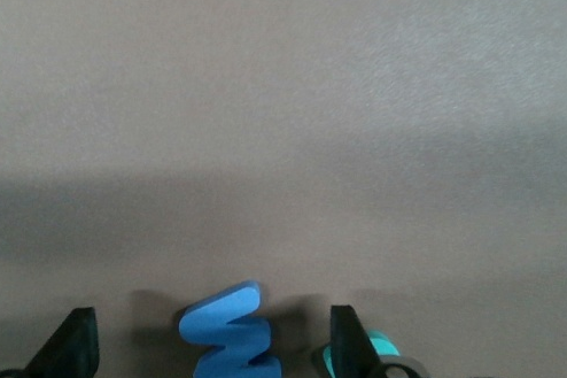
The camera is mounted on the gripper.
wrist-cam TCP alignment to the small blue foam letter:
Right: 0.8 centimetres; down: 1.8 centimetres
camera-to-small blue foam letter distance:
16.4 centimetres
